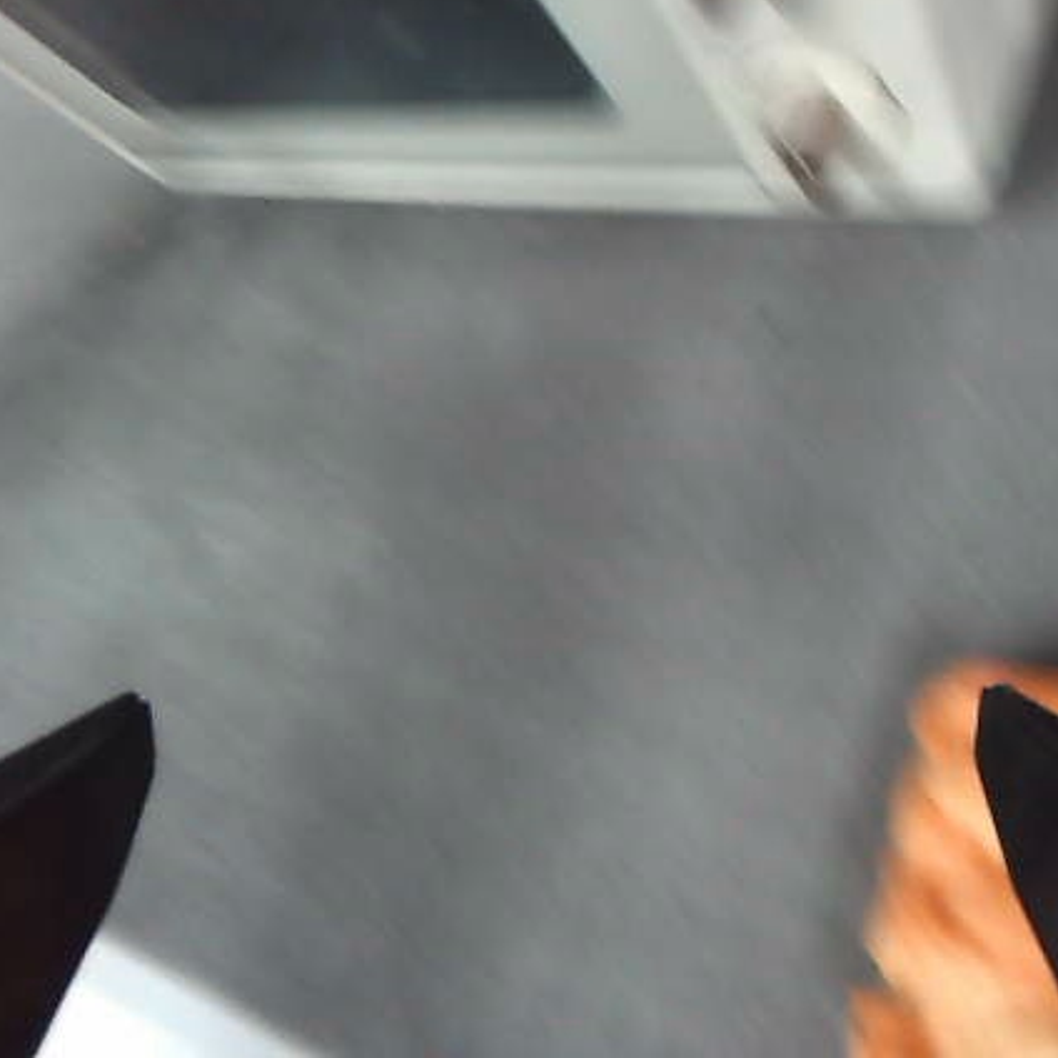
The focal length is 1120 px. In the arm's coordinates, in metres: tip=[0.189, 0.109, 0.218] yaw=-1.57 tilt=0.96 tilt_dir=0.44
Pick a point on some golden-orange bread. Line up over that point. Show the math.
Golden-orange bread: at (889, 1019)
Going straight down, the gripper lands at: (948, 882)
Offset right in the image: about -0.021 m
Offset up in the image: about -0.027 m
Image right, in the arm's axes = (cos(yaw), sin(yaw)) = (cos(-1.57), sin(-1.57)) = (0.001, -1.000)
Image up, in the arm's axes = (-sin(yaw), cos(yaw)) = (1.000, 0.001)
Move = offset right * image right + offset up * image up = -0.021 * (0.001, -1.000) + (-0.027) * (1.000, 0.001) = (-0.027, 0.021) m
Goal = tip + move = (0.189, 0.109) + (-0.027, 0.021) = (0.162, 0.130) m
Length of the move = sqrt((-0.027)^2 + 0.021^2) = 0.034 m
Already lined up (within 0.02 m)? 0.034 >= 0.02, so no
